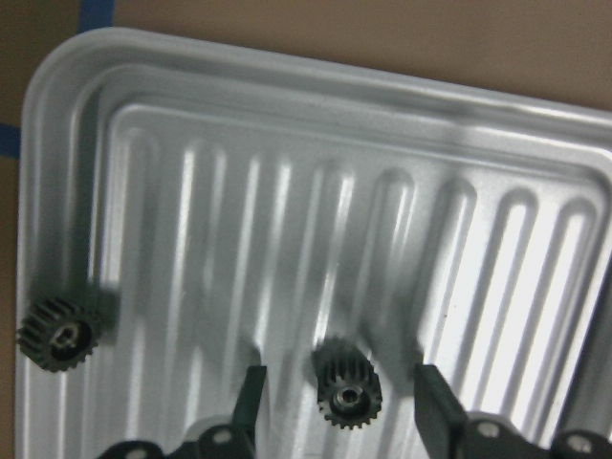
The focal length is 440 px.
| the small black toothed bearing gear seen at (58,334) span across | 0.022 metres. |
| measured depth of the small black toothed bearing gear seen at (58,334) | 0.141 metres. |
